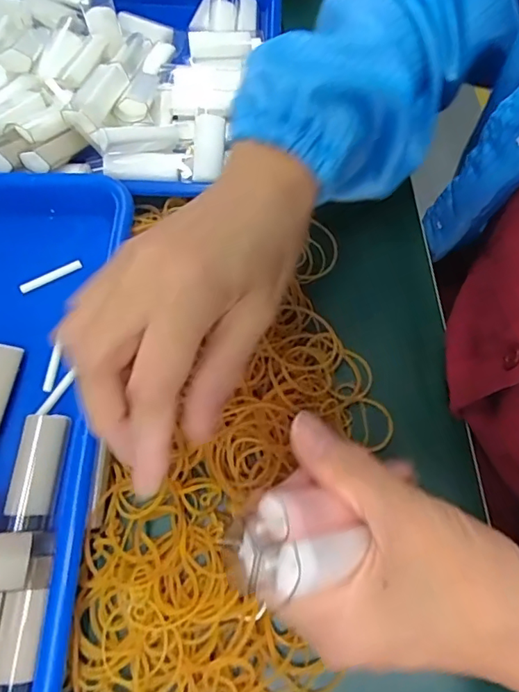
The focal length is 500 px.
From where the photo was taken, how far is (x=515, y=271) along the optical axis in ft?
0.749

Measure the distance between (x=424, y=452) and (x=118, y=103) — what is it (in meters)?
0.318

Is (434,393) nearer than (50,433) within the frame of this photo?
No

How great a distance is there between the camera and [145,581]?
26.9cm

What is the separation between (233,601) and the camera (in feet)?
0.858

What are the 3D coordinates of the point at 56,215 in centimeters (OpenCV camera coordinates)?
(-13.6, -9.2, 34.2)

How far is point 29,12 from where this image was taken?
0.385 meters

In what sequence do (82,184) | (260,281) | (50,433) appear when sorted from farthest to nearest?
(82,184) > (50,433) > (260,281)

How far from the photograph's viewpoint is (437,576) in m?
0.193

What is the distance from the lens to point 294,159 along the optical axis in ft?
0.757

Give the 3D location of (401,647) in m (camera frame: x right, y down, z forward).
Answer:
(0.051, 0.104, 0.193)

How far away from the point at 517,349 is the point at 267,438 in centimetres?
13.3

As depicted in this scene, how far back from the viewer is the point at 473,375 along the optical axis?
262 mm

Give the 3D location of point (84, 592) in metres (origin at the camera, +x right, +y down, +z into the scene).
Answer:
(-0.085, 0.119, 0.278)

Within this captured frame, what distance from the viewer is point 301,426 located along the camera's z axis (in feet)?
0.719

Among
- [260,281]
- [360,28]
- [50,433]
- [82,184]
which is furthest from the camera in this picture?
[82,184]

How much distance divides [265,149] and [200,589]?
22.1 centimetres

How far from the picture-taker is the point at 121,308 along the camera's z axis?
20.8 cm

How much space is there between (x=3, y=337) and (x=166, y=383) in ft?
0.558

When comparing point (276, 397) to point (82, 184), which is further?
point (82, 184)

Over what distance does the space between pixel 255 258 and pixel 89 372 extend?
80 mm

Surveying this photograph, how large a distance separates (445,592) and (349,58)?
0.240 metres
